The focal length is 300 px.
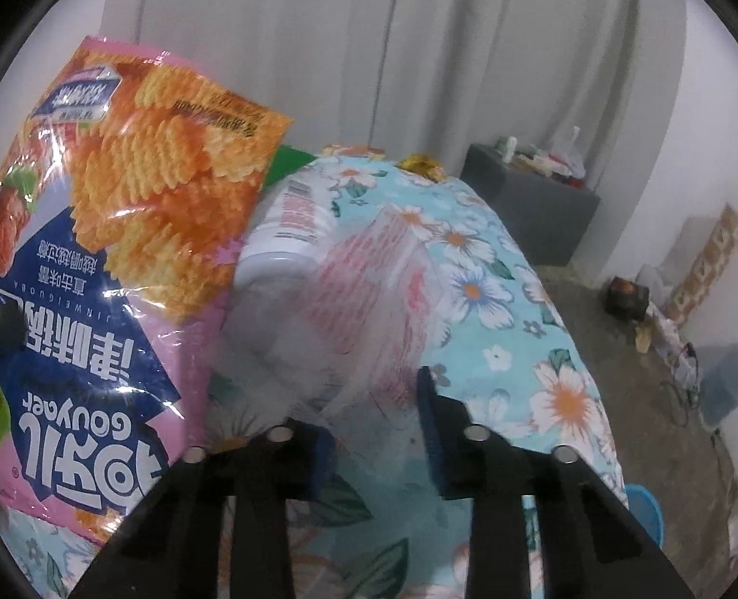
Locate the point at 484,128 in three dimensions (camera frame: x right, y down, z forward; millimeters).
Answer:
(479, -728, 1036)

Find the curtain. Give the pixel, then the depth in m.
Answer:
(422, 62), 0.766 m

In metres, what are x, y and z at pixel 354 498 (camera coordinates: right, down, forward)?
(-0.007, 0.083, 0.104)

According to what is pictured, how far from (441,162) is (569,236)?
2.139 ft

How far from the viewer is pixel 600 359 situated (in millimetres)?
809

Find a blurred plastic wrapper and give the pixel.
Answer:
[355,298]

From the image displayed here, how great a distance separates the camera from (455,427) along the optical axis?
0.266 ft

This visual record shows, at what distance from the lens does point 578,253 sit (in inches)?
47.68

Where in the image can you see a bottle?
(297, 221)

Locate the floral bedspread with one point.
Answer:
(514, 336)

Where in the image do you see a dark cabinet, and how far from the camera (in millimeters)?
[533, 216], 1008 millimeters

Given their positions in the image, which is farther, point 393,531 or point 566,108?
point 566,108

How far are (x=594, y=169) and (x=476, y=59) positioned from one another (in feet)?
2.774

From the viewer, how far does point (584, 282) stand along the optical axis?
113.8 cm

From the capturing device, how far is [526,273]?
0.237 m

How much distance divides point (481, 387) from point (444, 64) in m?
1.105

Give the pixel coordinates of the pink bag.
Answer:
(99, 259)

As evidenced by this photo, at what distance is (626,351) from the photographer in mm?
842

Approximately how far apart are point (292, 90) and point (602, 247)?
4.815 feet

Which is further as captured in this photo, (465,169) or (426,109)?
(465,169)

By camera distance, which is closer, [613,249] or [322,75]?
[322,75]

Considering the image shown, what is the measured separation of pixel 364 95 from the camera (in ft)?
2.921

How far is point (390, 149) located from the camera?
103.2 cm
